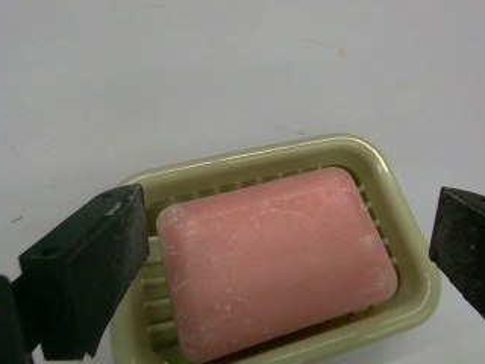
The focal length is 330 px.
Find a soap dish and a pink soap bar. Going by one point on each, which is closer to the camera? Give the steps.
Soap dish: at (181, 182), depth ≈ 13.8 cm
Pink soap bar: at (279, 264), depth ≈ 11.0 cm
Compare the depths: 11.0 < 13.8
Closer to the camera: pink soap bar
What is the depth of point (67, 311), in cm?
6.1
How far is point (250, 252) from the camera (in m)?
0.111
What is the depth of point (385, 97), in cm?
20.6
